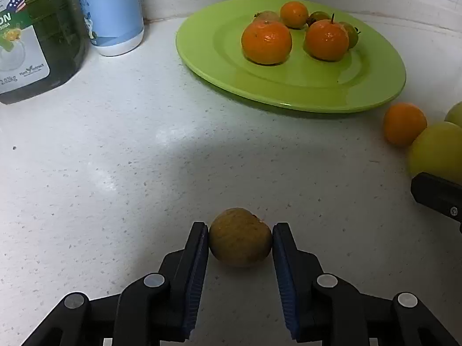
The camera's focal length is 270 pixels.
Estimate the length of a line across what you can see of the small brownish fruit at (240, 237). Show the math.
Physical span ≈ 2.6 cm
Endpoints: (240, 207), (240, 266)
Span in pixels = 266 − 207 = 59 px
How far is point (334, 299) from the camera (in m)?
0.066
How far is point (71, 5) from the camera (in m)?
0.198
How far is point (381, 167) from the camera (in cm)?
16.5
